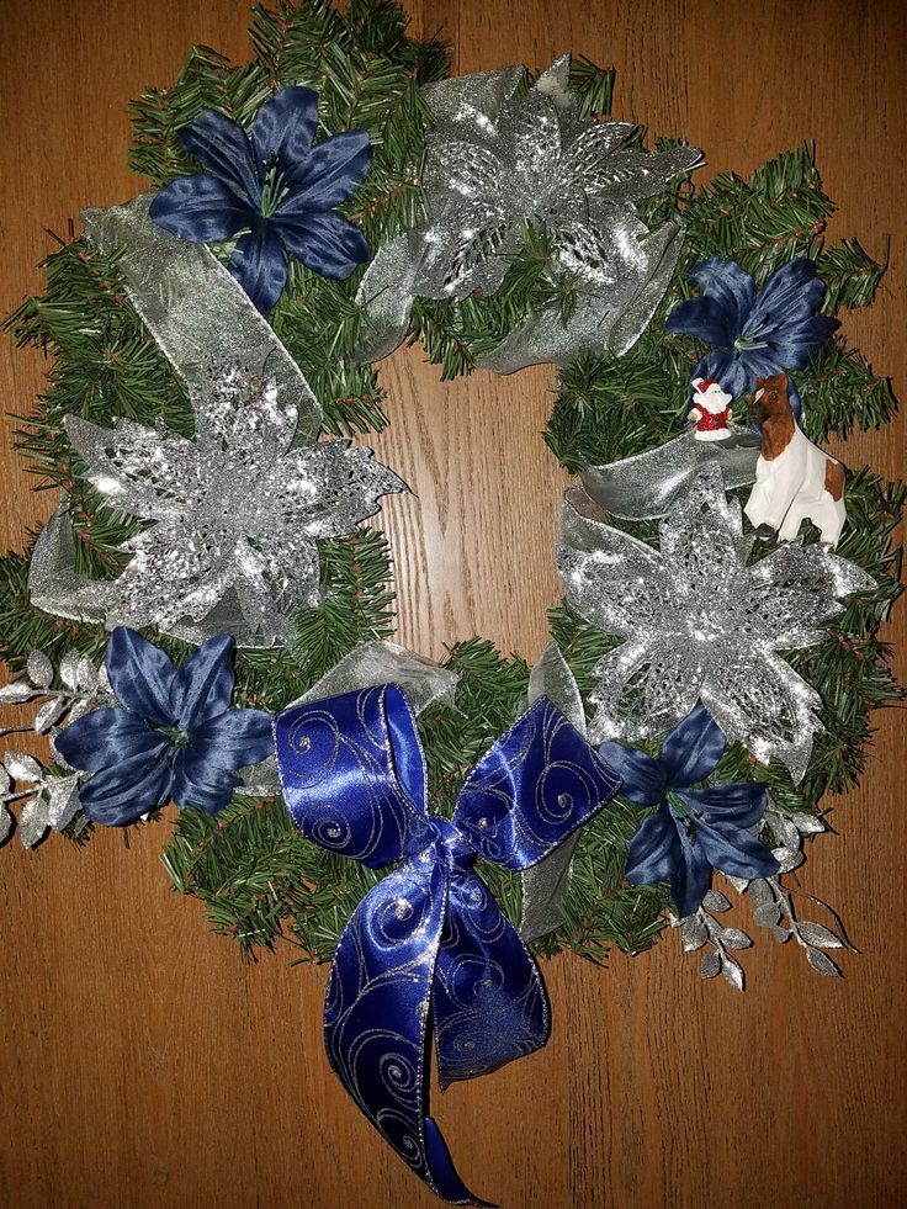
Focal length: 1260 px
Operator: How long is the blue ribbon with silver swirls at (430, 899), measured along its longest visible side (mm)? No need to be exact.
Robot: 290 millimetres
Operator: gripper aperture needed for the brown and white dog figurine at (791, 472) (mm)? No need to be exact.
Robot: 56 millimetres
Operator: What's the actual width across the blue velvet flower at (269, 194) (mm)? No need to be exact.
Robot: 124 millimetres
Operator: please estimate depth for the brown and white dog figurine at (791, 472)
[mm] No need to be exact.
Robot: 753 millimetres
